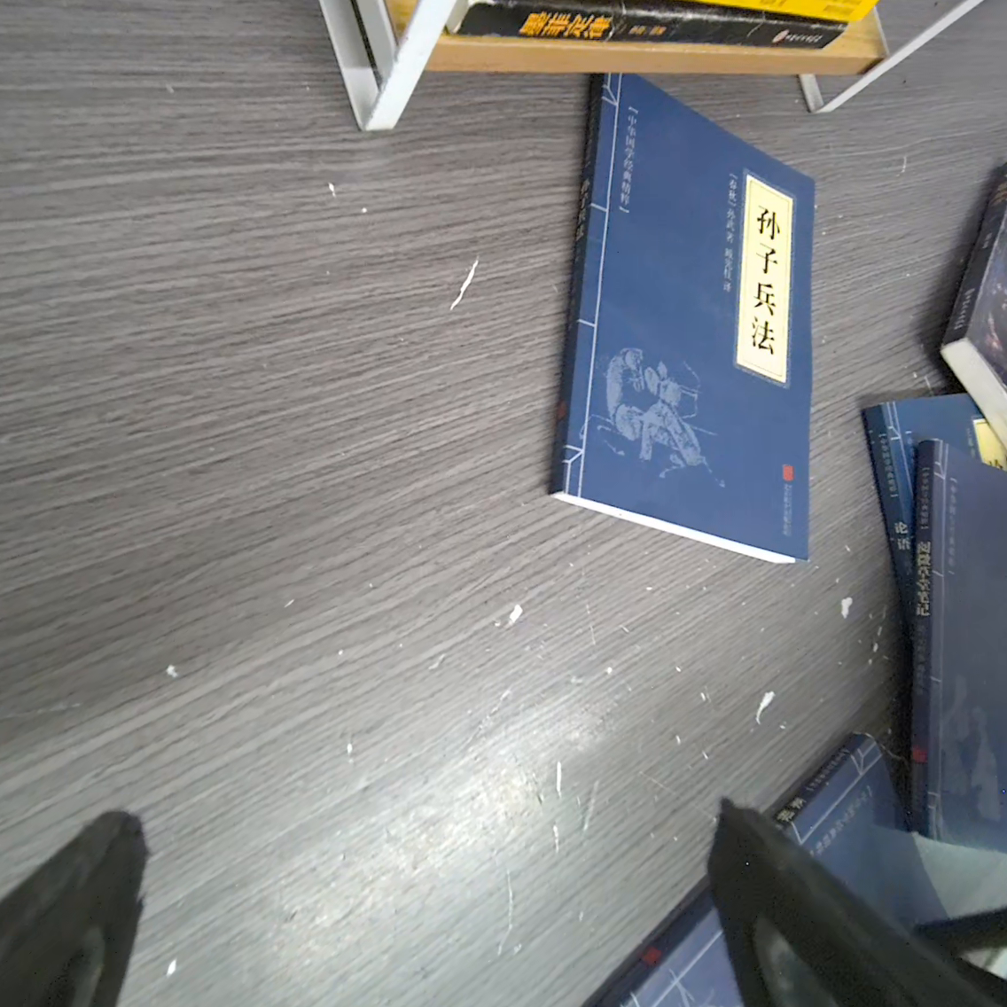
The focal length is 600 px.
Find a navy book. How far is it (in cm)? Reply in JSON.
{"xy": [683, 415], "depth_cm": 25.2}
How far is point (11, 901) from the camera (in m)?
0.070
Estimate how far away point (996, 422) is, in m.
0.354
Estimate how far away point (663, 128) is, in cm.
26.8
